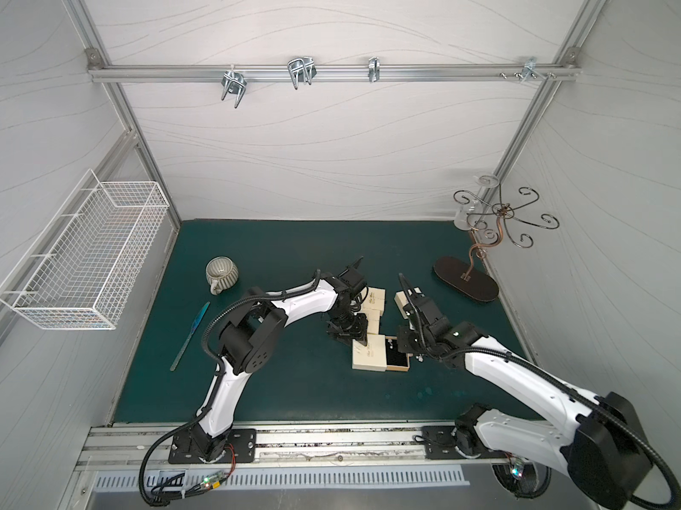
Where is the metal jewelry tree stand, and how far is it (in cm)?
(492, 213), 82.4 cm
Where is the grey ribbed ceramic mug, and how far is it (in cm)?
(222, 271), 107.4 cm
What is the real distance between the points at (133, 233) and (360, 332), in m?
0.578
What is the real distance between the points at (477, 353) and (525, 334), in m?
0.590
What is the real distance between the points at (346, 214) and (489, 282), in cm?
56.1
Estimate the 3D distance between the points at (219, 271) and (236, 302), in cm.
62.6
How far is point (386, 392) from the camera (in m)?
0.840
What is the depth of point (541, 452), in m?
0.513
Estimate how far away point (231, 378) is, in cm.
56.2
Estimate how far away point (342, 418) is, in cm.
79.5
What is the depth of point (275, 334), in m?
0.524
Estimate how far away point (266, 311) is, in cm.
58.0
